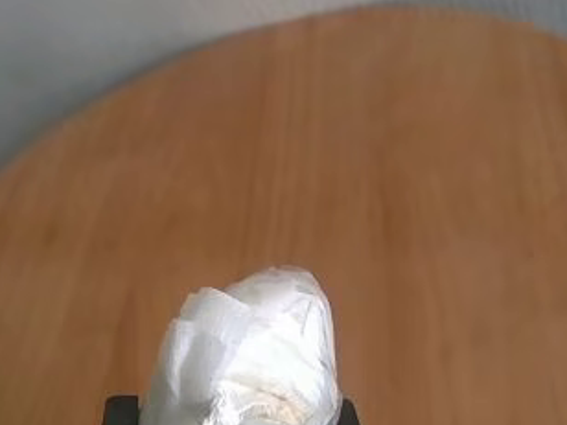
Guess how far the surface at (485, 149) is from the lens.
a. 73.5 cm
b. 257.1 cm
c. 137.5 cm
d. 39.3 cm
d
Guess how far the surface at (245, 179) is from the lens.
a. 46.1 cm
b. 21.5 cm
a
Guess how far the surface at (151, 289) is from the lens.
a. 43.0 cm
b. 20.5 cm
a
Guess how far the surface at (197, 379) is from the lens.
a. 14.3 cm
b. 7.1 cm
a
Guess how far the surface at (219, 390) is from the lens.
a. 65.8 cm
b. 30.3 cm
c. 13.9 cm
c
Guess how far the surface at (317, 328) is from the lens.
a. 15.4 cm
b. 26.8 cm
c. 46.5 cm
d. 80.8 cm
a
